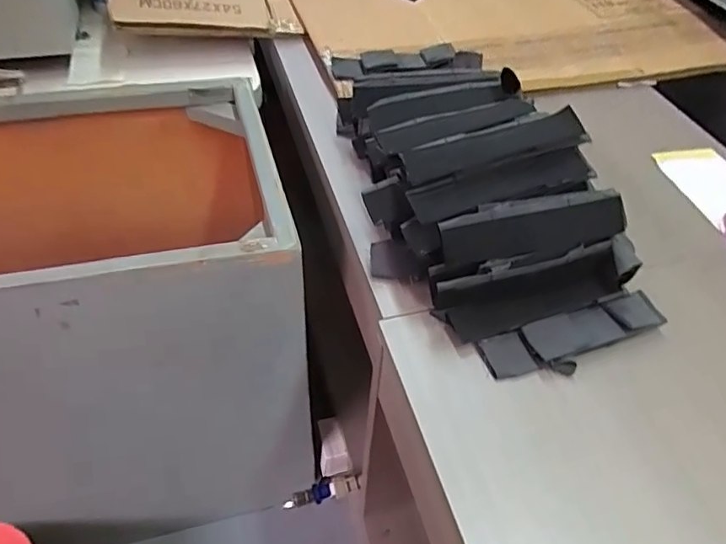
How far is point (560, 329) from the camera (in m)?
0.525
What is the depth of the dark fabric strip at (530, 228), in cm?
53.1
